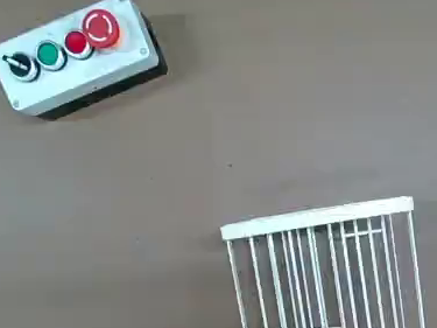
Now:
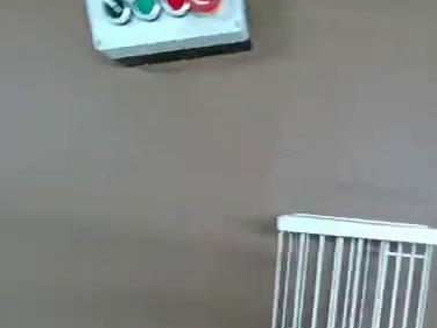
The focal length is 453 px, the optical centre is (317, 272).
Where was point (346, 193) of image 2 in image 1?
[290, 189]
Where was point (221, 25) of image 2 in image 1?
[128, 56]
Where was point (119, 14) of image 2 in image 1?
[27, 71]
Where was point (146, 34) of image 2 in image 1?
[57, 84]
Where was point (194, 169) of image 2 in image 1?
[139, 202]
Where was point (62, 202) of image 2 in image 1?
[20, 264]
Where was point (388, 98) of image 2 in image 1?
[307, 88]
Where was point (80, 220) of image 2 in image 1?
[42, 276]
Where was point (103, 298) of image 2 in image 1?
out of view
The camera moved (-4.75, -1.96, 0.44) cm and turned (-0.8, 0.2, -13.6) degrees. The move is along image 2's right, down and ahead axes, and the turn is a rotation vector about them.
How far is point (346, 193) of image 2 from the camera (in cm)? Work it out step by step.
Same point in image 1: (290, 189)
Lens distortion: small
Corrected for the turn = (290, 189) rotated by (0.8, -0.2, 13.6) degrees = (309, 178)
Shift in x = 309 − 346 = -37 px
Pixels from centre = 309 − 317 = -8 px
Depth = (focal length × move right − pixels from centre × move ahead) ÷ shift = (453 × (-4.75) − (-8) × 0.44) ÷ (-37) = (-2151.75 − (-3.52)) ÷ (-37) = -2148.23 ÷ (-37) = 58.1 cm
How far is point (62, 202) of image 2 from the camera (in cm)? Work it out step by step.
Same point in image 1: (20, 264)
Lens distortion: small
Corrected for the turn = (20, 264) rotated by (0.8, -0.2, 13.6) degrees = (28, 188)
Shift in x = 28 − 62 = -34 px
Pixels from centre = 28 − 317 = -289 px
Depth = (focal length × move right − pixels from centre × move ahead) ÷ shift = (453 × (-4.75) − (-289) × 0.44) ÷ (-34) = (-2151.75 − (-127.16)) ÷ (-34) = -2024.59 ÷ (-34) = 59.5 cm
